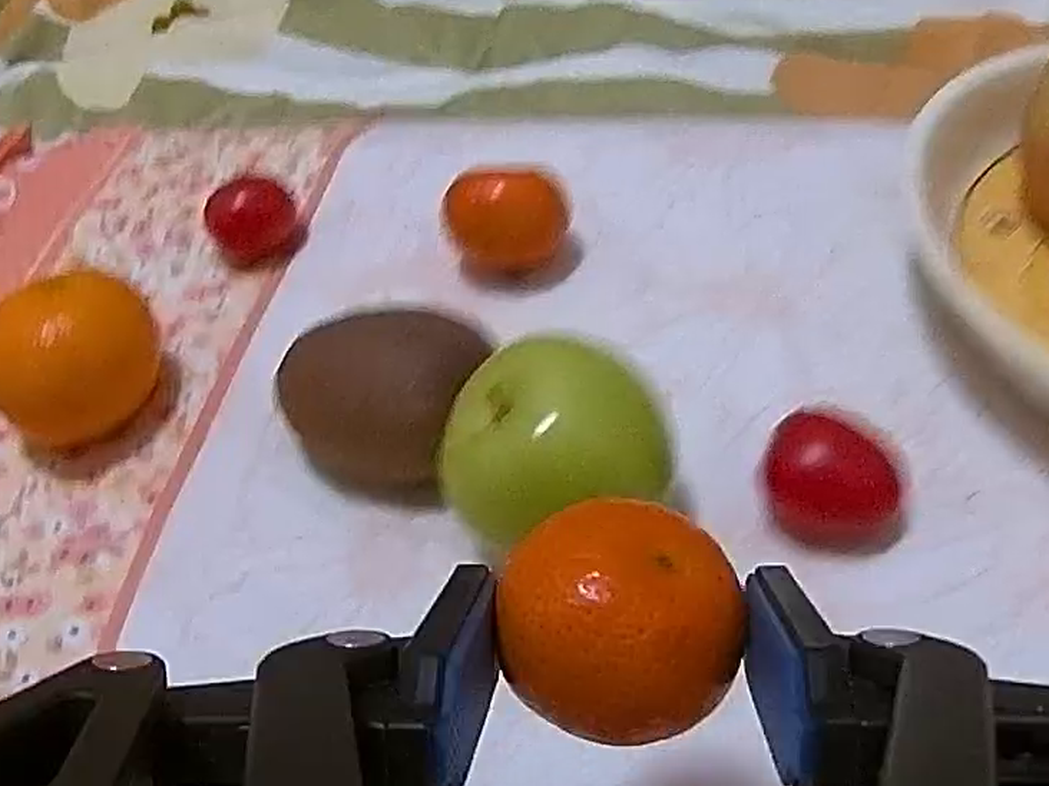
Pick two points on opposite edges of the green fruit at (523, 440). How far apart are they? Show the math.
True span ~ 5.1 cm
Edge pixels: (439, 468), (654, 398)
Apparent span = sqrt((654 - 439)**2 + (468 - 398)**2) = 226 px
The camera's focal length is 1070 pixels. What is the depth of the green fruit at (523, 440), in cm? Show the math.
Distance = focal length * true span / apparent span = 1070 * 5.1 / 226 = 24.1 cm
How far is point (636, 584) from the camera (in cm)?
12.5
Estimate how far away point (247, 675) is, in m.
0.240
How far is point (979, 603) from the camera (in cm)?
23.6
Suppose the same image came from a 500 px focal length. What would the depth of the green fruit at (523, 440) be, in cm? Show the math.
Distance = focal length * true span / apparent span = 500 * 5.1 / 226 = 11.3 cm
